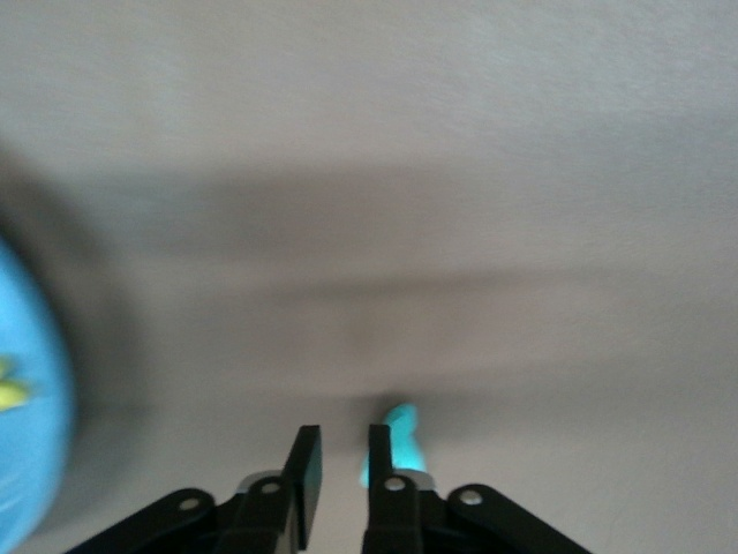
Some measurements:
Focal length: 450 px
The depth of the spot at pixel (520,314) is 16.5 centimetres.
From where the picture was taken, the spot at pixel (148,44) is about 13.9 centimetres away.
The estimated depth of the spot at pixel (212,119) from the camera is 14.6 centimetres.
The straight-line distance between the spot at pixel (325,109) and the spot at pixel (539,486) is 17.3 centimetres.
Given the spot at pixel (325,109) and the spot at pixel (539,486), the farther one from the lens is the spot at pixel (539,486).
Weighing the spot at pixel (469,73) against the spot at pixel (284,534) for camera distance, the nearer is the spot at pixel (284,534).
